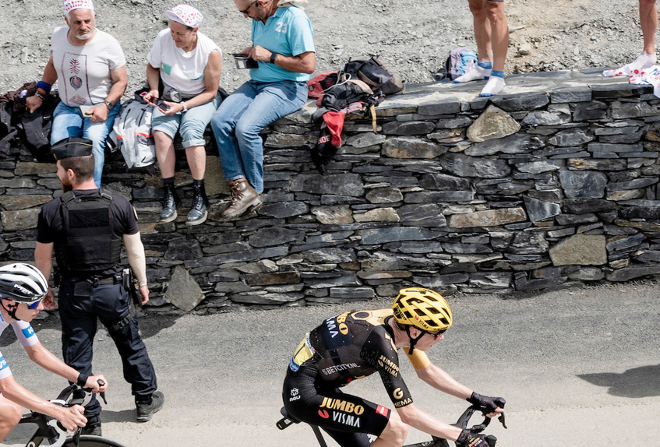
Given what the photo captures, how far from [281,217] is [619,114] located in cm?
278

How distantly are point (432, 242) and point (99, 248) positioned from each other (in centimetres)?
307

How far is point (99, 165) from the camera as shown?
7.85 metres

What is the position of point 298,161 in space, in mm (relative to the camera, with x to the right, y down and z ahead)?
(-259, -499, 8233)

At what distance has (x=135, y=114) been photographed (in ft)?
26.0

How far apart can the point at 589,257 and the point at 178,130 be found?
11.6ft

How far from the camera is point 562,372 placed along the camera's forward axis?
24.9ft

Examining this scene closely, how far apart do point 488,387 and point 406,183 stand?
182 centimetres

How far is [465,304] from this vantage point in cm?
861

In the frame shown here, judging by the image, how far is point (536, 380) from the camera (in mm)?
7513

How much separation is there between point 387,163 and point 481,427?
137 inches

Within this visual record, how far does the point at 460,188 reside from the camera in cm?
840

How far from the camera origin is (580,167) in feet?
27.7

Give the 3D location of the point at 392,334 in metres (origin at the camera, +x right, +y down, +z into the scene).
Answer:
(0.31, 0.57, 5.25)

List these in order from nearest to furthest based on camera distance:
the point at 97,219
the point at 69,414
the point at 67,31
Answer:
the point at 69,414, the point at 97,219, the point at 67,31

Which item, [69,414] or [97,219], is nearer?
[69,414]

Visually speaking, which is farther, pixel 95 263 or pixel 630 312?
pixel 630 312

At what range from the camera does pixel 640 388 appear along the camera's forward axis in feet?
24.1

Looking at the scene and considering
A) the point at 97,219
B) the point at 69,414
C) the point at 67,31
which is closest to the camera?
the point at 69,414

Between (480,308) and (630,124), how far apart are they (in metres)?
1.87

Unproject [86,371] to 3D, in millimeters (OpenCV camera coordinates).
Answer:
(-1628, 987, 6665)

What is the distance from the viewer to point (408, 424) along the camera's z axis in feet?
17.0

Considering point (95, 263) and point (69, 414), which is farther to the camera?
point (95, 263)
